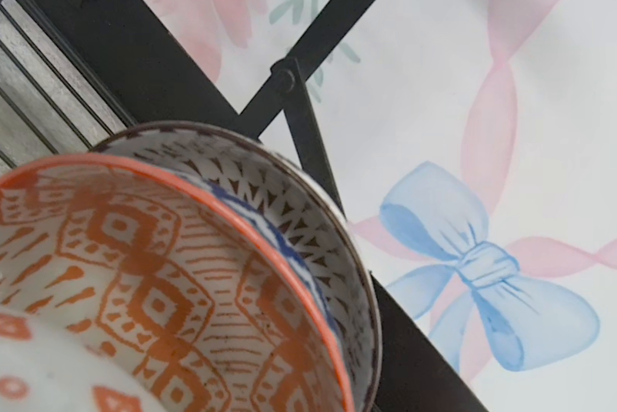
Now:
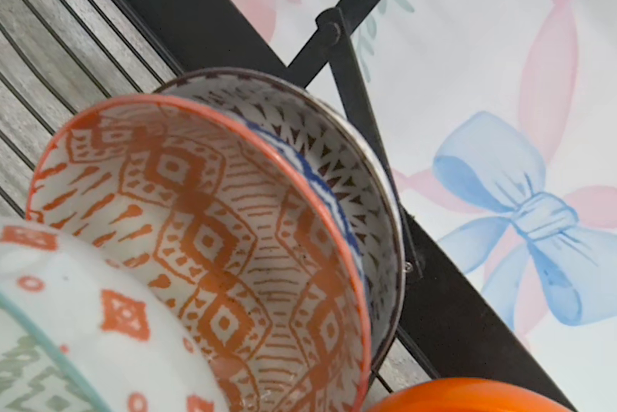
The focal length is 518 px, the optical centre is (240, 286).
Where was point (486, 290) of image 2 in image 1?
[433, 337]
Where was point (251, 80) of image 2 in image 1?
[211, 136]
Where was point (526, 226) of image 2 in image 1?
[470, 274]
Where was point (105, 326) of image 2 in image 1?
moved
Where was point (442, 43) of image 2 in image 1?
[389, 94]
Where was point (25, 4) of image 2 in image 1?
out of view
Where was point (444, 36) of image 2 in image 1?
[390, 87]
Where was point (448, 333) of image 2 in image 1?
[404, 390]
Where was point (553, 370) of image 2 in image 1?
out of view
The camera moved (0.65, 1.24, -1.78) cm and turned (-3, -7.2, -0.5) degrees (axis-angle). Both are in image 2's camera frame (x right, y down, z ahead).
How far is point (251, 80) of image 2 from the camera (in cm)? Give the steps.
Match in image 1: (211, 136)
Lens distortion: small, but non-square pixels can throw off triangulation
Depth ≈ 15.4 cm
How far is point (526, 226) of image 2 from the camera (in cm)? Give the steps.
Match in image 1: (470, 274)
Lens distortion: small
Corrected for the turn = (470, 274) rotated by (3, 7.2, 0.5) degrees = (554, 247)
Disparity in x = 554 - 526 = 28 px
Pixels from centre = 554 - 240 = 314 px
Depth = (focal length × move right - pixels from centre × move ahead) / disparity = (518 × 0.65 - 314 × (-1.78)) / 28 = (336.7 - (-558.92)) / 28 = 895.62 / 28 = 32.0 cm
